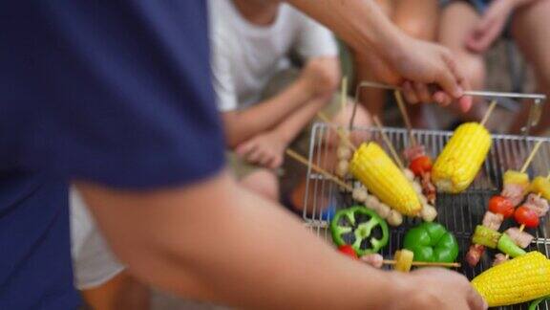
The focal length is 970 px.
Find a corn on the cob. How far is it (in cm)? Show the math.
Pixel: (384, 179)
Edge pixels: (357, 150), (417, 213)
Size in pixels = √((417 - 357)² + (213 - 150)²) = 87 px
Real size ≈ 11.0 cm
Distance from the camera = focal length × real size / size in pixels = 970 × 11.0 / 87 = 122.6 cm
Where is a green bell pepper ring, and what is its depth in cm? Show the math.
Pixel: (359, 230)
Edge pixels: (330, 221), (389, 238)
Size in pixels = √((389 - 330)² + (238 - 221)²) = 61 px
Real size ≈ 7.5 cm
Distance from the camera = focal length × real size / size in pixels = 970 × 7.5 / 61 = 119.3 cm
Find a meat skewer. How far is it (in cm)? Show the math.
Pixel: (505, 210)
Edge pixels: (475, 265), (538, 143)
Size in pixels = √((538 - 475)² + (265 - 143)²) = 137 px
Real size ≈ 17.1 cm
Distance from the camera = focal length × real size / size in pixels = 970 × 17.1 / 137 = 121.1 cm
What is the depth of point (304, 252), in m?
0.834
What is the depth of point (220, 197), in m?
0.785
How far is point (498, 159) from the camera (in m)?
1.298
